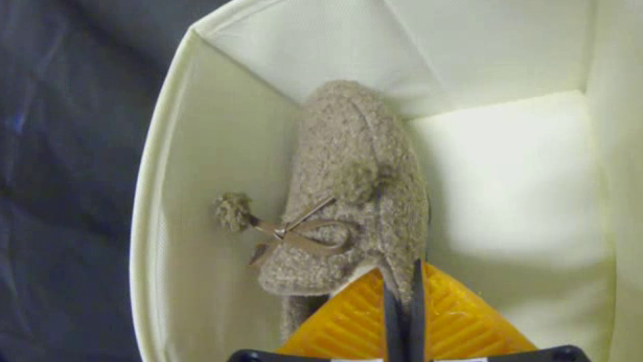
> Judging from the image, how far is point (270, 12) from point (574, 322) (cm)?
~26.8 cm.
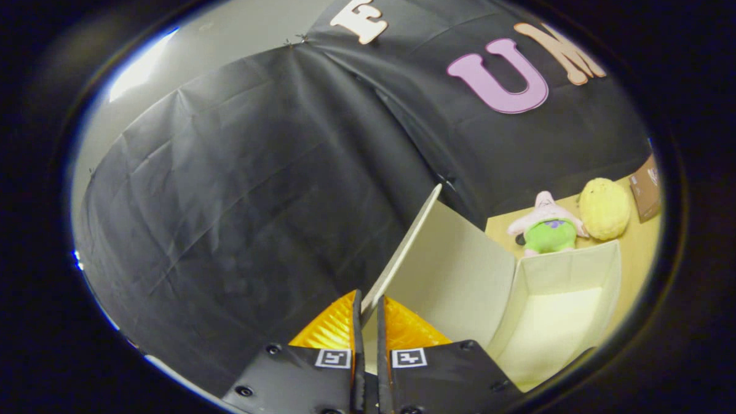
> Judging from the image, how far is point (398, 311) from point (531, 224) (cm)?
~43.1 cm.
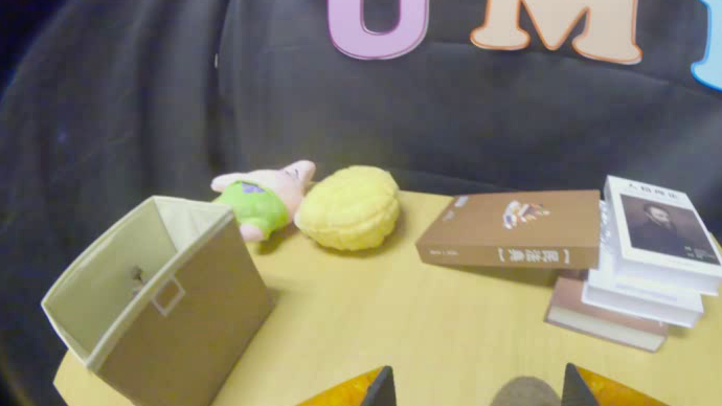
> Judging from the image, how far is the yellow round plush at (350, 208) from the brown book at (512, 232) (cm)?
~24.2 cm.
